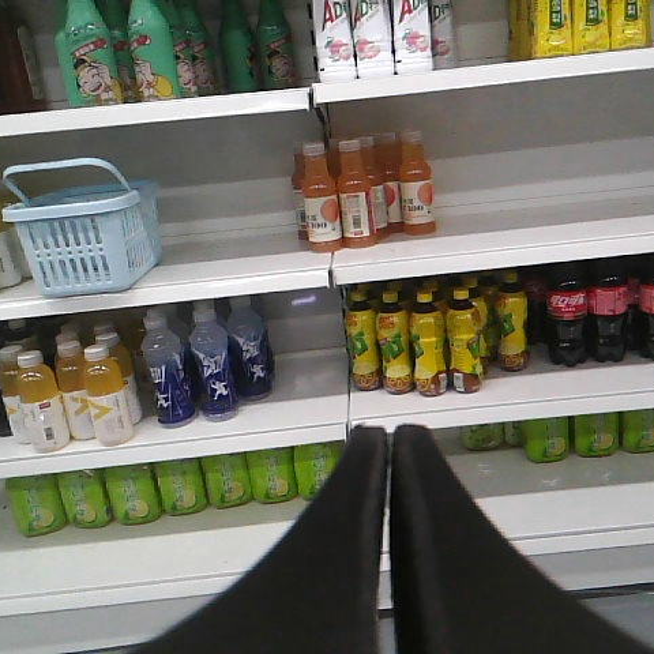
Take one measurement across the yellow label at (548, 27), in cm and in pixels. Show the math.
Physical size: about 6.3 cm
Endpoints: (532, 28), (570, 27)
Size in pixels = sqrt((570 - 532)^2 + (28 - 27)^2) = 38 px
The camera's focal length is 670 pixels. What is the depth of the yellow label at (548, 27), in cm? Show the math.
Distance = focal length * physical size / size in pixels = 670 * 6.3 / 38 = 111.1 cm
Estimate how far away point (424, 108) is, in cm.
141.7
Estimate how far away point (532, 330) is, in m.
1.432
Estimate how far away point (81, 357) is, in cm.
108.2
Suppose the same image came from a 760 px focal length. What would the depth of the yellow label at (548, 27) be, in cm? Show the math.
Distance = focal length * physical size / size in pixels = 760 * 6.3 / 38 = 126.0 cm
